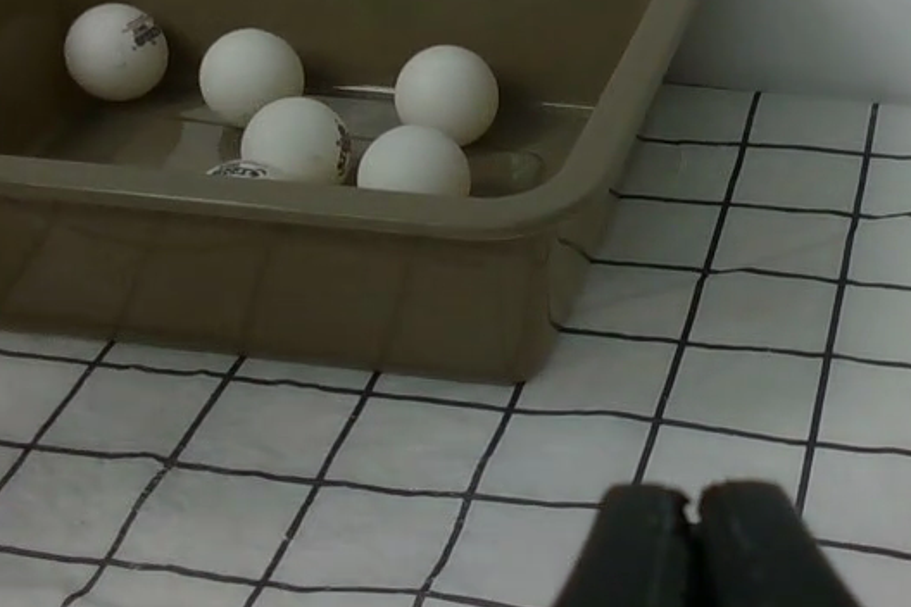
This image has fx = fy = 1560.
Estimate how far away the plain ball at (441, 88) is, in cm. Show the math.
Actual size ≈ 4.0 cm
Edge pixels: (401, 73), (498, 109)
Size in the image = √((498 - 401)² + (109 - 73)²) = 103 px
Depth = focal length × actual size / size in the image = 1560 × 4.0 / 103 = 60.6 cm
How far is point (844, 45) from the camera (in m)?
0.624
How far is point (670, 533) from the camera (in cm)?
10.4
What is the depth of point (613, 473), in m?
0.469
